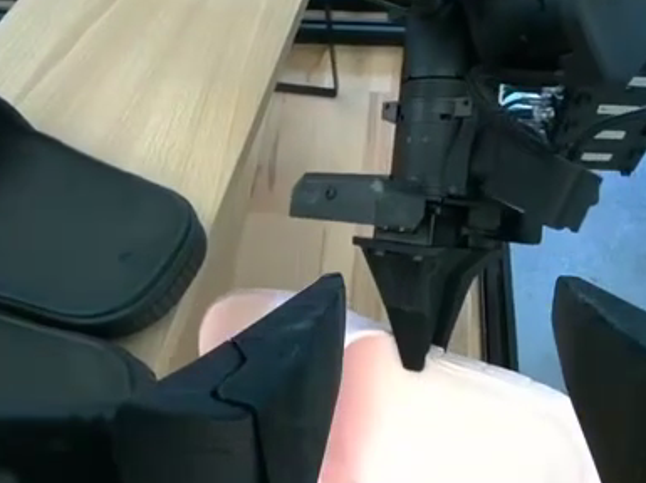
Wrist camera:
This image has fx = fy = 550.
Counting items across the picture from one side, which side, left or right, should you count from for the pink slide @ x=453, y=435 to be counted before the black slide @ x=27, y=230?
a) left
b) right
b

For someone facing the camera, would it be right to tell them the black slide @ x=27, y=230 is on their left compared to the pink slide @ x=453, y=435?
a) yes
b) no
b

